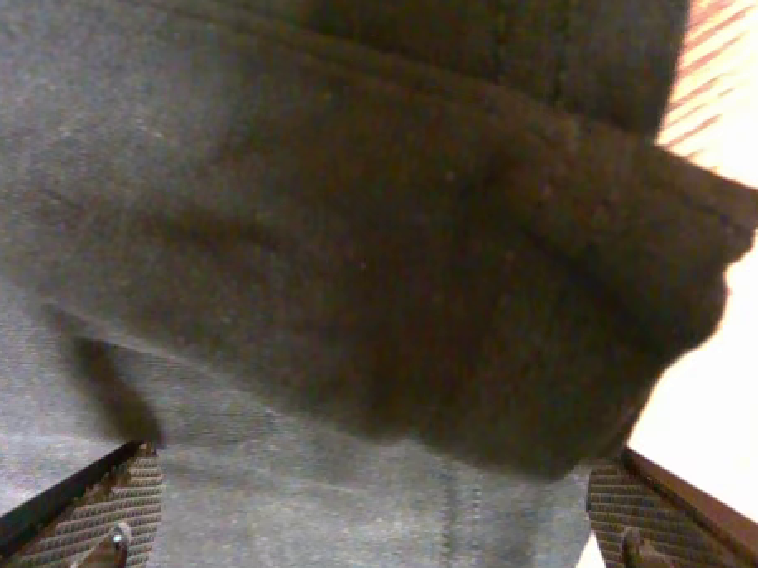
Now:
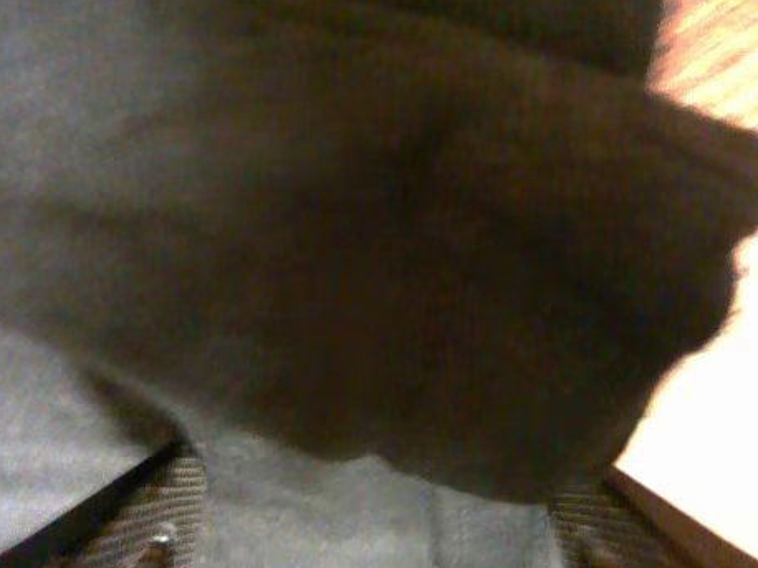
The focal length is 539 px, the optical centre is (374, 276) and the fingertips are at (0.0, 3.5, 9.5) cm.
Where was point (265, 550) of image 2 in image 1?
[288, 538]
